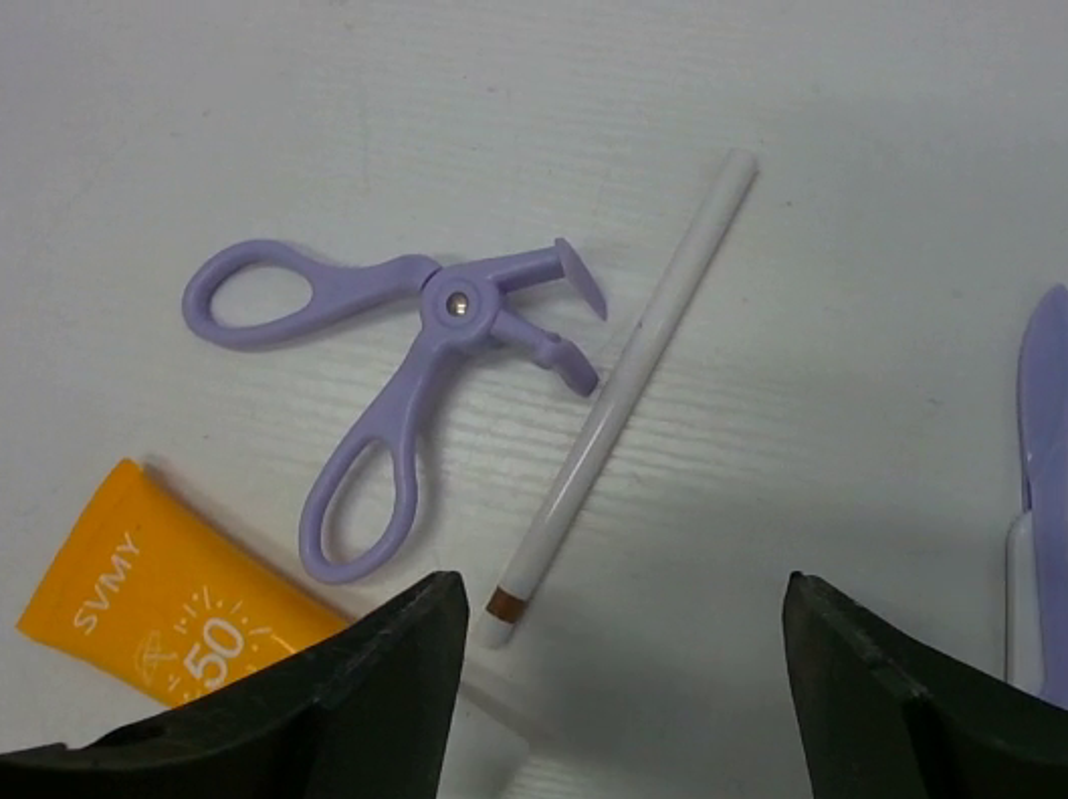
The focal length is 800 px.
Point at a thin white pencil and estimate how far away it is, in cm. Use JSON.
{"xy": [624, 394], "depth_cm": 18.0}
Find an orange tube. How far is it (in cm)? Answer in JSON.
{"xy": [164, 606], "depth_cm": 17.1}
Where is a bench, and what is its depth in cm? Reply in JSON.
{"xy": [891, 122], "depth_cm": 18.3}
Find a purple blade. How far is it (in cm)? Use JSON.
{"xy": [1046, 465], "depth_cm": 17.5}
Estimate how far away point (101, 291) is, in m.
0.191
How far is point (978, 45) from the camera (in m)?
0.183
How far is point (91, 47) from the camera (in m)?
0.194
